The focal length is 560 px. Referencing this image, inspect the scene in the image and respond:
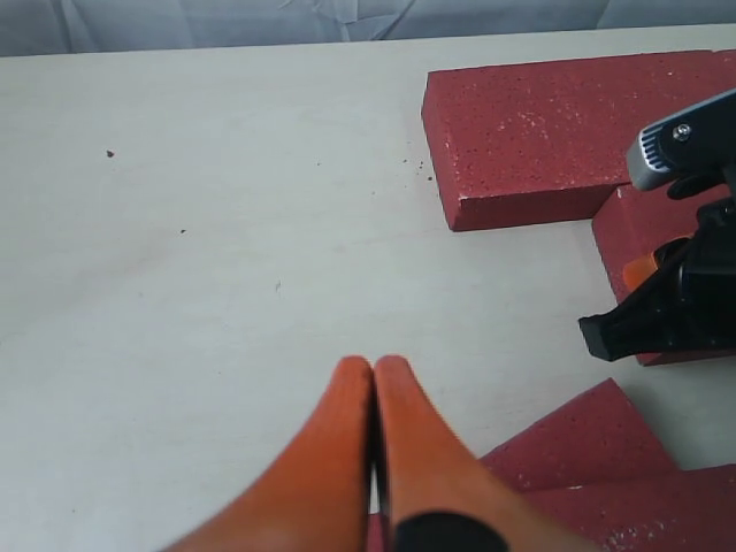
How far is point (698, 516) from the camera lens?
10.26 inches

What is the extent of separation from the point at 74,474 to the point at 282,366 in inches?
5.40

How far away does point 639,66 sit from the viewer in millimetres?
449

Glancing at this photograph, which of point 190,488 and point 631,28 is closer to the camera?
point 190,488

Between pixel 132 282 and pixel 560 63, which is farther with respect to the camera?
pixel 560 63

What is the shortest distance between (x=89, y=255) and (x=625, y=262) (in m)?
0.379

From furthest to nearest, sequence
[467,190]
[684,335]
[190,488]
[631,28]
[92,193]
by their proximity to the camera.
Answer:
[631,28]
[92,193]
[467,190]
[190,488]
[684,335]

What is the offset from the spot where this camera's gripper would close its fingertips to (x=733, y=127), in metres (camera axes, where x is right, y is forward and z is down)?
(0.135, 0.094, -0.078)

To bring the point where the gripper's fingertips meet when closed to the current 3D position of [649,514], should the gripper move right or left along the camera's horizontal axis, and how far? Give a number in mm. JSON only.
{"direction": "right", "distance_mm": 127}

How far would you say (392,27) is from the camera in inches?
22.39

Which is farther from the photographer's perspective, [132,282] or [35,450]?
[132,282]

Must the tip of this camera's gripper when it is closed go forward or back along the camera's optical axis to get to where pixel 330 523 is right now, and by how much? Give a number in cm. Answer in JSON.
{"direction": "back", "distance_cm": 5.7}

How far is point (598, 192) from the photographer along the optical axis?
0.408m

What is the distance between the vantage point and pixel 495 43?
1.727 feet

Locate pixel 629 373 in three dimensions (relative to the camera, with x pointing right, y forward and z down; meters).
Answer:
(0.179, 0.387, 0.083)

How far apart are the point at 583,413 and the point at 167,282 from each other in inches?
11.20

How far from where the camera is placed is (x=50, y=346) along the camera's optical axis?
0.379 meters

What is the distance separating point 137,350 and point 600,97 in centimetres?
38.2

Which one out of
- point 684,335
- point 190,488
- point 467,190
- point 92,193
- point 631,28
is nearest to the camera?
point 684,335

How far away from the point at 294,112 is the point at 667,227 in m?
0.297

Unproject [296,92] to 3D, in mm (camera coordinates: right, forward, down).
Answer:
(-60, 487, -136)

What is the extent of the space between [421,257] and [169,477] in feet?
0.724

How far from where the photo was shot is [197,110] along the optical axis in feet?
1.555

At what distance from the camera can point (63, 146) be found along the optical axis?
452mm

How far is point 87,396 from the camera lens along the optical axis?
0.366 metres

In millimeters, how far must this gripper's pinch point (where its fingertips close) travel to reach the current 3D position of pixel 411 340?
274

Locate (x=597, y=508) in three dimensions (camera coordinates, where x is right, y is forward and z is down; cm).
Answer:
(10.5, 26.1, 11.8)
